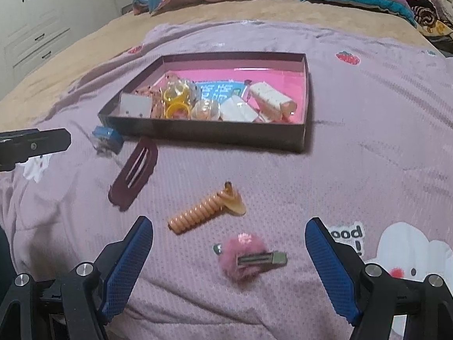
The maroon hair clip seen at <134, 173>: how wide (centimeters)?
3.5 cm
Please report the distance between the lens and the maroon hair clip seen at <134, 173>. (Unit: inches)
10.8 in
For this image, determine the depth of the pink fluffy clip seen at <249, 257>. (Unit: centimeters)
17.5 cm
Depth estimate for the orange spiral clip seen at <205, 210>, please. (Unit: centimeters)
23.1 cm
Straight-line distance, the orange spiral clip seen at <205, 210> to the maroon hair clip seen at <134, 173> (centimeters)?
10.7 cm
